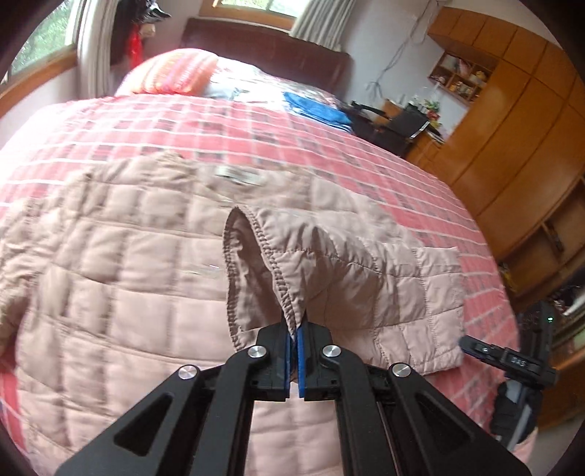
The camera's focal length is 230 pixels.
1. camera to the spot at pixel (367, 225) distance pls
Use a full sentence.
Measured from the camera, the spot at pixel (367, 225) is 30.5 cm away.
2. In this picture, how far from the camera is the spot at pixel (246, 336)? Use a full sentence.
Relative to the camera, the spot at pixel (246, 336) sits at a depth of 12.9 cm.
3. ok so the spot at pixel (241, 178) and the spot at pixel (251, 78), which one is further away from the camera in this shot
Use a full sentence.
Depth comparison of the spot at pixel (241, 178) and the spot at pixel (251, 78): the farther is the spot at pixel (251, 78).
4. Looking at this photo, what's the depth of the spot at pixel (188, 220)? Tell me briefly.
The spot at pixel (188, 220) sits 22.6 cm from the camera.
